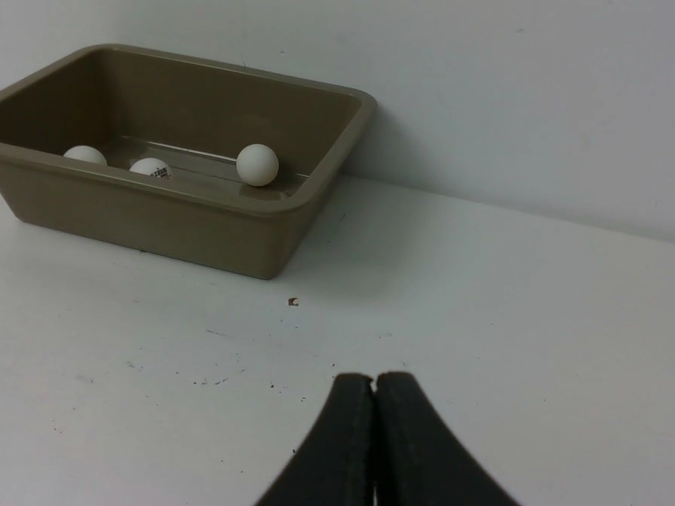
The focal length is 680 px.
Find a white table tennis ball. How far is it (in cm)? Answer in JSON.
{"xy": [258, 164], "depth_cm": 64.0}
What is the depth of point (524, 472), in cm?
41.7
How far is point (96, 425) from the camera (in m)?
0.425
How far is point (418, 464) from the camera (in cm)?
8.5
